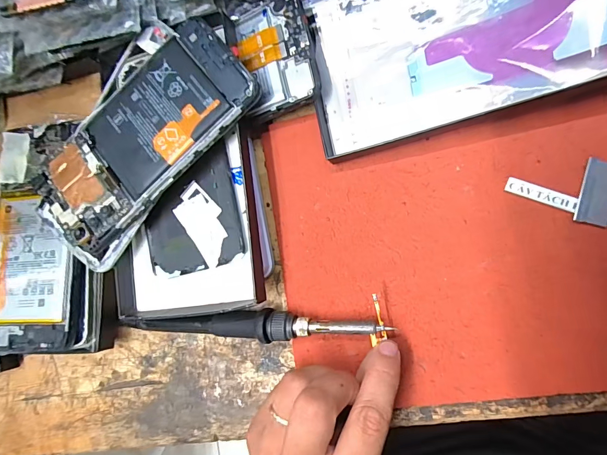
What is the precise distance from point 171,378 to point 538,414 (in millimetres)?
247

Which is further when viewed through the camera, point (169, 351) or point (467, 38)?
point (169, 351)

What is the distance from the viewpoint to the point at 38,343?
0.257 metres

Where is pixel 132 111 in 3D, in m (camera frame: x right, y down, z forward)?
(-0.105, -0.072, 0.236)

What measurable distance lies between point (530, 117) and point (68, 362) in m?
0.373

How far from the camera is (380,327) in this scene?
0.213 m

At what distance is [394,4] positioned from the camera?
0.221 m

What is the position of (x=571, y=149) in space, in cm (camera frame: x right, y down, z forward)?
(16.0, -4.6, 20.6)

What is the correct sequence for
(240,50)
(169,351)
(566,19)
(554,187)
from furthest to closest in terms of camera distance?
(169,351)
(240,50)
(554,187)
(566,19)

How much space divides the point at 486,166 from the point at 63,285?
0.958ft

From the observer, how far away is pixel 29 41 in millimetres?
251

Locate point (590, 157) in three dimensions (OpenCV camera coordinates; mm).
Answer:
(169, -41, 202)

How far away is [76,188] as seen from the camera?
0.243 m

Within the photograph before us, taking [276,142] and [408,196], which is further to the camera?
[276,142]

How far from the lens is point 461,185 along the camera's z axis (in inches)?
8.75

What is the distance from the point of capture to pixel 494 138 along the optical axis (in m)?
0.218

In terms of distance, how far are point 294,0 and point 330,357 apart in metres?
0.230

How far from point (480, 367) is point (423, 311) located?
0.154 ft

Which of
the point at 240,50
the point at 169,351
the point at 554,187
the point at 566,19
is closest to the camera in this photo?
the point at 566,19

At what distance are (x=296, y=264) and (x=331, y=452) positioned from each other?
114mm

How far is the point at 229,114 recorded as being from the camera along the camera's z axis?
224 millimetres

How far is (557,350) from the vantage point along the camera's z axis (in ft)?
0.656

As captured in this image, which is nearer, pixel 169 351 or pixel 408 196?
pixel 408 196
